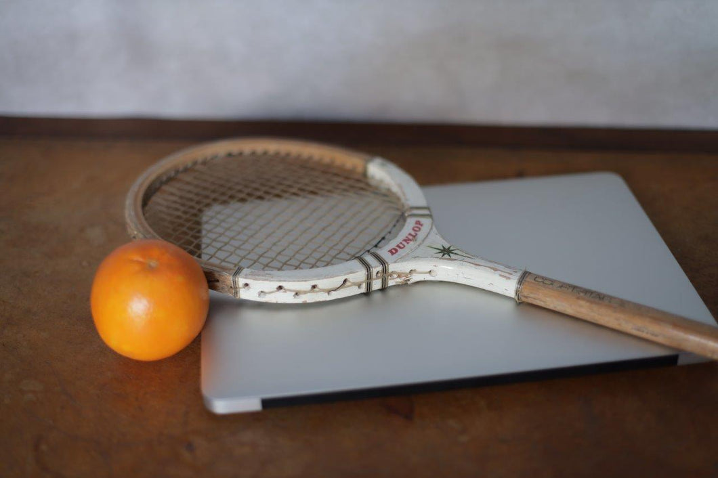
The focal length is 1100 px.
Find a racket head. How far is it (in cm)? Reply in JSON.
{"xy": [283, 217], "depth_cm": 83.6}
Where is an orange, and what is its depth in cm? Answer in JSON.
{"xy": [148, 300], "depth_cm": 69.1}
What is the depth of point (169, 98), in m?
0.966
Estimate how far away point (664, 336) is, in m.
0.709
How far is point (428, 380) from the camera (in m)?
0.700
